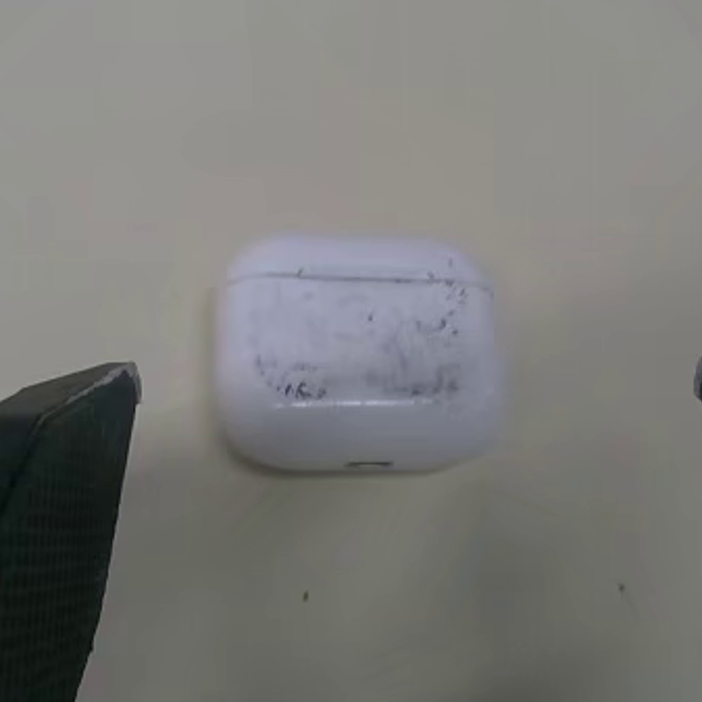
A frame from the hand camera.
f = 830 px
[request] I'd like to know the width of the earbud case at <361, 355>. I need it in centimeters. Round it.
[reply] About 5 centimeters
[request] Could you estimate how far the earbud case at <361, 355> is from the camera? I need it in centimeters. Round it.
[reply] About 14 centimeters
